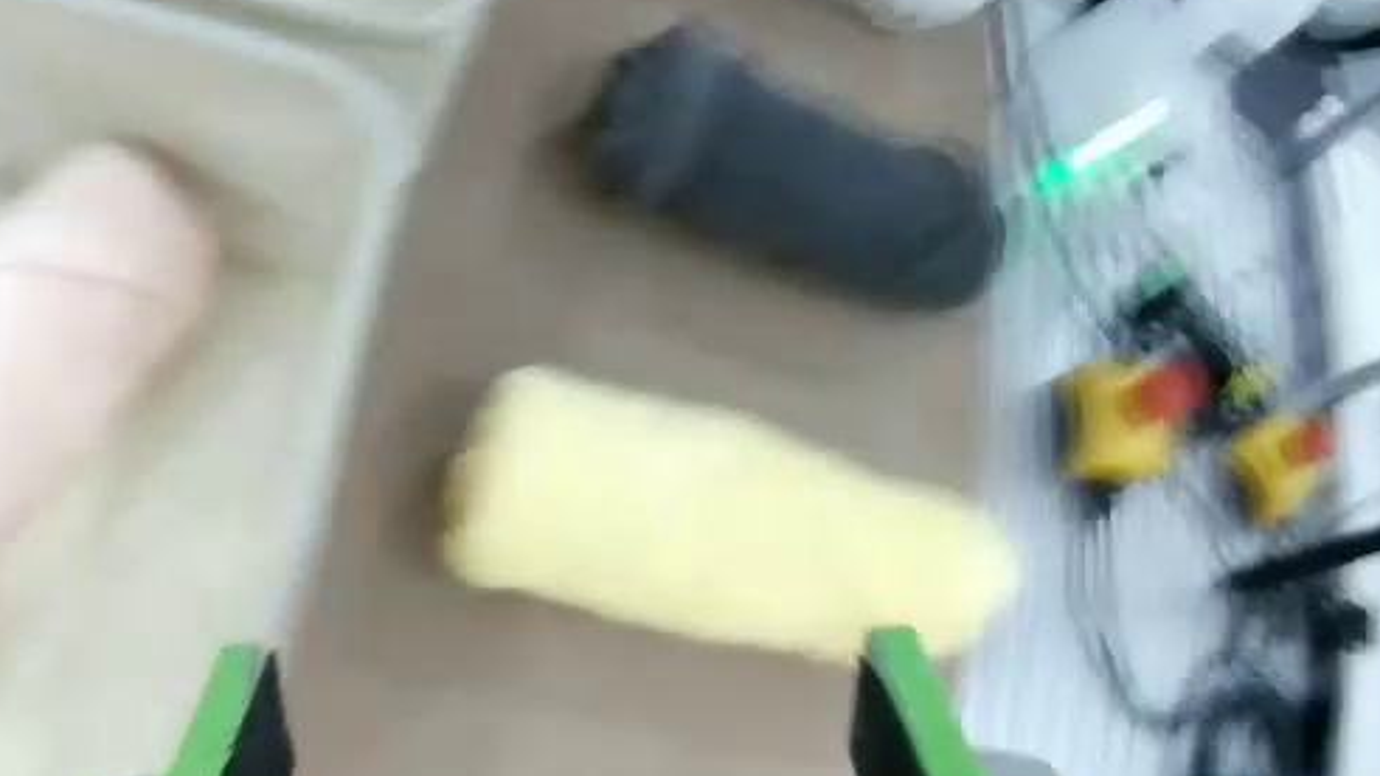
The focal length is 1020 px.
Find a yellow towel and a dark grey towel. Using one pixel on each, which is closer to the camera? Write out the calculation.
Yellow towel: at (622, 504), depth ≈ 35.3 cm
Dark grey towel: at (878, 215), depth ≈ 43.2 cm
Comparison: 35.3 < 43.2
Closer to the camera: yellow towel
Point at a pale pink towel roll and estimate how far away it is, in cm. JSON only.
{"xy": [54, 313], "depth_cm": 30.8}
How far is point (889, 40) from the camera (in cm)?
55.6
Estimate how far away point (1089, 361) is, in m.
0.732
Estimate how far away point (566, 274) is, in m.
0.448
